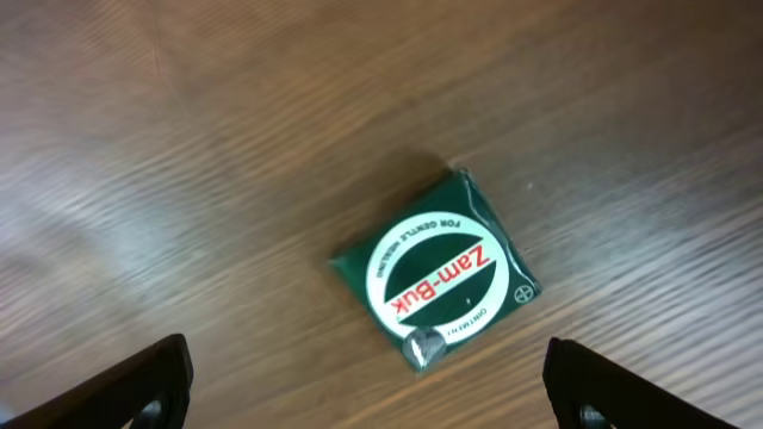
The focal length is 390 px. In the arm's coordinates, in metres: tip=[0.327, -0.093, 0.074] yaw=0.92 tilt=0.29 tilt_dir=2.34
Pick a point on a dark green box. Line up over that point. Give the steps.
Dark green box: pixel (438, 278)
Where the gripper would land: (371, 278)
Error right in the image ≈ 0.026 m
Error up in the image ≈ 0.000 m
Image right, in the arm's axes = (cos(yaw), sin(yaw)) = (cos(0.92), sin(0.92)) = (0.606, 0.796)
Image up, in the arm's axes = (-sin(yaw), cos(yaw)) = (-0.796, 0.606)
Move = error right * image right + error up * image up = 0.026 * (0.606, 0.796) + 0.000 * (-0.796, 0.606) = (0.016, 0.021) m
Target = tip + move = (0.327, -0.093) + (0.016, 0.021) = (0.343, -0.072) m
Length of the move = sqrt(0.016^2 + 0.021^2) = 0.026 m
Lined up already (within 0.02 m)? 0.026 >= 0.02, so no
